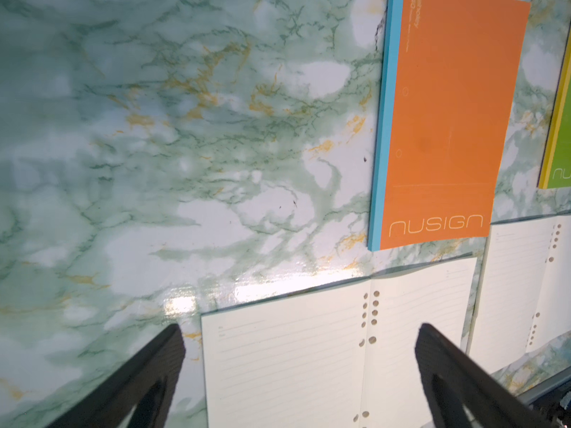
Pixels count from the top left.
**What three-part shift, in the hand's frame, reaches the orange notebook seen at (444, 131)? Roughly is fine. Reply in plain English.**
Looks like 141mm right, 42mm up and 166mm forward.

